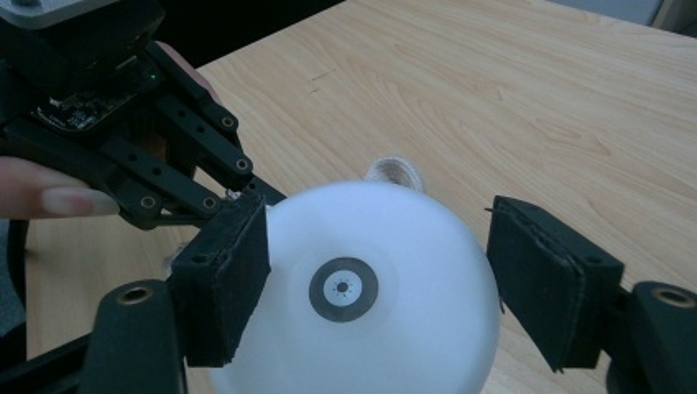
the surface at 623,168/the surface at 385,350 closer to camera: The surface at 385,350.
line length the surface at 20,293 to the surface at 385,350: 34.5cm.
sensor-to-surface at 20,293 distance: 28.8cm.
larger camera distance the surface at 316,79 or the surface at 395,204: The surface at 316,79.
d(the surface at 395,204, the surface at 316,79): 32.9cm.
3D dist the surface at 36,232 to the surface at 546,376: 40.1cm.
